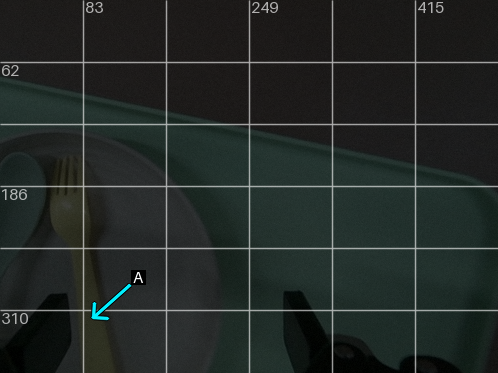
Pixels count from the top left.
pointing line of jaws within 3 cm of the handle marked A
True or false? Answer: false
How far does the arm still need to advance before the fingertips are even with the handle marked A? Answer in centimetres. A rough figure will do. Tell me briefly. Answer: 7 cm.
